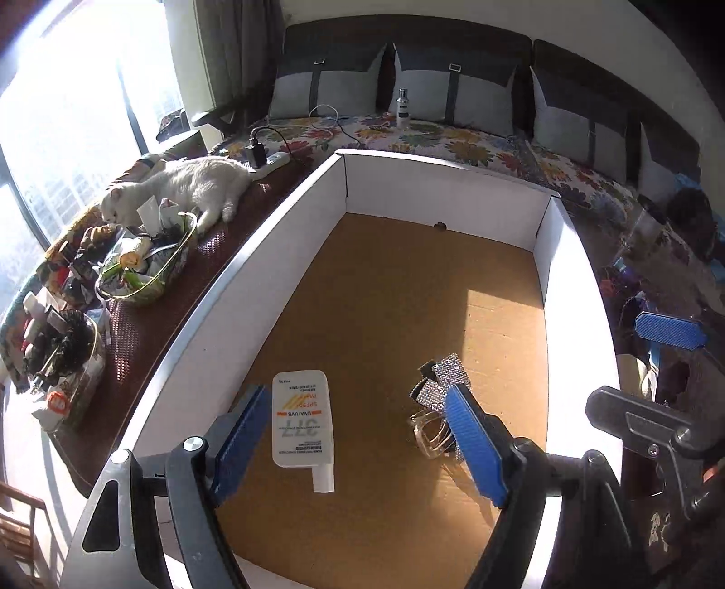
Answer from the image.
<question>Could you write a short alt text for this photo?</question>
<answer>A robot gripper with blue pads hovers over an open box holding two small items in a sunlit room.</answer>
<question>Tell me: the white-walled cardboard box seen at [217, 326] or the white cat seen at [195, 185], which is nearer the camera?</question>
<answer>Going with the white-walled cardboard box.</answer>
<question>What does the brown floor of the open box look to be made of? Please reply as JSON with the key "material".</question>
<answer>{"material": "cardboard"}</answer>
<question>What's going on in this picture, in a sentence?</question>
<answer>Gripper jaws reach over a shallow open box with a white container and a sparkly accessory inside, while a white cat stands near the window beyond it.</answer>
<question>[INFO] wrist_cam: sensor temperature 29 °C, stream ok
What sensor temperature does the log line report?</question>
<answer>The log line reports a sensor temperature of 29 °C.</answer>
<question>Let me know the depth of the power strip seen at [272, 161].</question>
<answer>The power strip seen at [272, 161] sits about 66.3 centimetres away.</answer>
